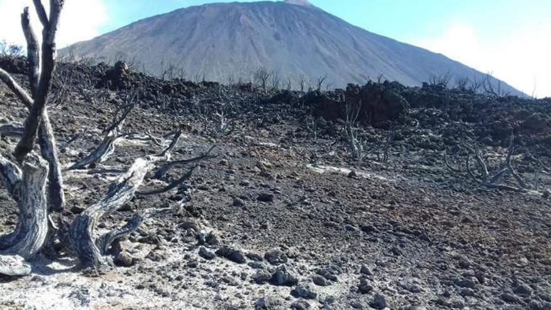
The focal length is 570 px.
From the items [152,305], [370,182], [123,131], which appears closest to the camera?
[152,305]

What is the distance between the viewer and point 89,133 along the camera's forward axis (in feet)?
33.5

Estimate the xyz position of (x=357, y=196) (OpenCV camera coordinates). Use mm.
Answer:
(1058, 543, 7367)

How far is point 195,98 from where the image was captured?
22.5 metres

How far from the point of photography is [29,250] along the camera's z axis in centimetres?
343

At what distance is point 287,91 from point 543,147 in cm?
1201

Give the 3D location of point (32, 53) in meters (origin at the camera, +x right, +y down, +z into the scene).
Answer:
(-1.64, -0.68, 3.84)

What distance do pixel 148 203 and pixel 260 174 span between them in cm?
272

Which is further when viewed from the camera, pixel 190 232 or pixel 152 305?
pixel 190 232

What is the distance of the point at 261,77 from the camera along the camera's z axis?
34.9 meters

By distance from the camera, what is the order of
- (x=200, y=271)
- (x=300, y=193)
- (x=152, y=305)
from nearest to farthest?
(x=152, y=305) → (x=200, y=271) → (x=300, y=193)

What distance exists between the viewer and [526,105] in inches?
875

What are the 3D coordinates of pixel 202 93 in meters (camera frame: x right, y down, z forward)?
(-3.17, -2.66, 24.69)

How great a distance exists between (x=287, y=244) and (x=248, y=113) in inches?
617

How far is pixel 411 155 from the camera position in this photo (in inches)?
540

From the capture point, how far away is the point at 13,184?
349 cm

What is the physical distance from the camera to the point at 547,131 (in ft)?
59.0

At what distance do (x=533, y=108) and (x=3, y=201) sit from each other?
20.3 metres

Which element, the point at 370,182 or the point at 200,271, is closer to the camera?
the point at 200,271

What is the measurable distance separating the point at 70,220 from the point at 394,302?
257 centimetres

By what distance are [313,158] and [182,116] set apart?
7.35m

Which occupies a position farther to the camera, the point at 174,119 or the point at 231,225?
the point at 174,119

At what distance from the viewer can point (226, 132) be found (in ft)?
47.0
